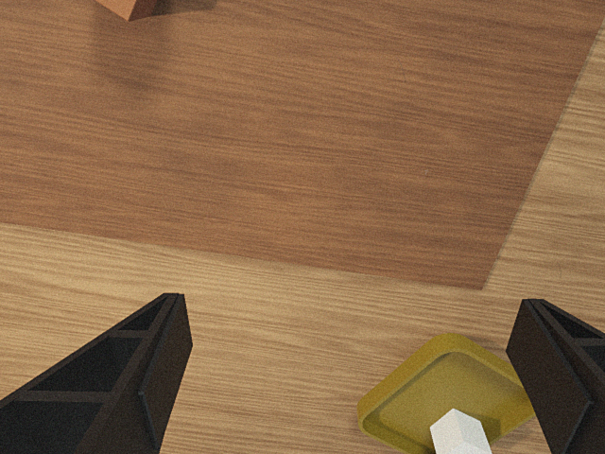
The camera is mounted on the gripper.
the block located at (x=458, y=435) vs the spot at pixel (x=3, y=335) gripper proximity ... The block located at (x=458, y=435)
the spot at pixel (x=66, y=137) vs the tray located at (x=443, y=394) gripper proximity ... The spot at pixel (x=66, y=137)
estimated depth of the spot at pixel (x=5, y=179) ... 23.0 cm
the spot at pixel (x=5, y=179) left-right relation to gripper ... Left
